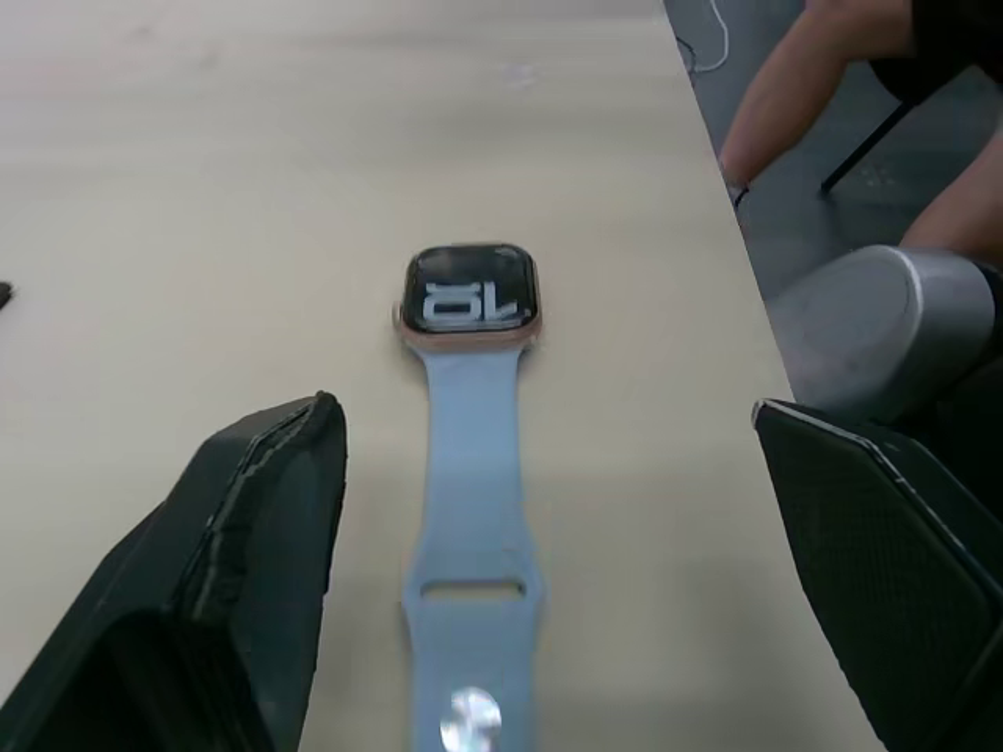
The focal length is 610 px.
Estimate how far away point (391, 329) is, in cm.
15.7
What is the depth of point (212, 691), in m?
0.057
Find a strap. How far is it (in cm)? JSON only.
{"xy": [475, 586], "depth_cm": 11.3}
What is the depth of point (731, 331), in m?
0.154
